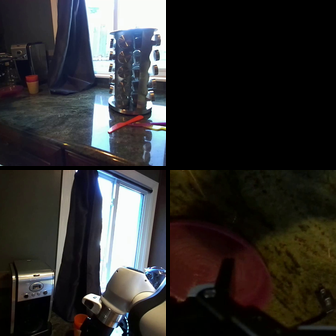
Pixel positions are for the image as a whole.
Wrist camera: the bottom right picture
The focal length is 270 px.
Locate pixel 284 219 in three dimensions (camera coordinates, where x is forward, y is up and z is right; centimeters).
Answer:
(28.6, 3.6, 3.4)

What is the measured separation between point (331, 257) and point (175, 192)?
0.192 metres

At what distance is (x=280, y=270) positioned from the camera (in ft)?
1.127

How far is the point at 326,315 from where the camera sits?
391mm

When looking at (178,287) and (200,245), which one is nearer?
(200,245)

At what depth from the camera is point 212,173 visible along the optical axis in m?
0.262

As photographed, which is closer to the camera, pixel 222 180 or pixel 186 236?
pixel 222 180

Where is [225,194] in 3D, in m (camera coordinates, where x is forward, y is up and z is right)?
(0.275, 0.061, -0.029)

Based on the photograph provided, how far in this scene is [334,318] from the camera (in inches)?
15.55

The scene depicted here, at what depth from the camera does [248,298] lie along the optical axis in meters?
0.390

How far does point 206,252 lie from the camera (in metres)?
0.336

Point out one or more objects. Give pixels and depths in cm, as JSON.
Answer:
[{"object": "purple plate", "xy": [181, 253], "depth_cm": 34.5}]

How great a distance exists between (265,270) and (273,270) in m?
0.017

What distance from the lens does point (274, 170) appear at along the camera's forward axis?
250 mm

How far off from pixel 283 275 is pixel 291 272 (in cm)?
1.3

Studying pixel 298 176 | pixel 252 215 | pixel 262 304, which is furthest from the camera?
pixel 262 304

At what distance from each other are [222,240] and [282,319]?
178 millimetres

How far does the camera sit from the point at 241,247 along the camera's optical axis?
314 mm
